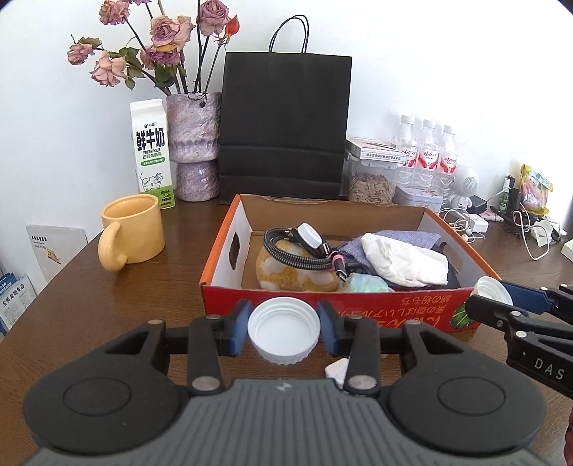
(1) What is the range offset of the black paper bag seen at (x=284, y=125) behind the yellow plush seen at (x=287, y=274) in inches? No need to be exact.
Solution: 8 inches
(2) Looking at this photo, what's the depth of the red cardboard box seen at (x=371, y=304) in inches? No need to be exact.
Solution: 9 inches
(3) State how much farther from the camera the milk carton seen at (x=152, y=153) is than the yellow mug seen at (x=132, y=233). Answer in inches. No need to be exact.
Solution: 5 inches
(4) Compute the depth of the white cloth seen at (x=404, y=263) in camera coordinates. Answer in inches. No need to be exact.
Solution: 11 inches
(5) Between the yellow plush seen at (x=287, y=274) and the black paper bag seen at (x=284, y=125), what's the distance in inches? No need to be exact.
Solution: 13 inches
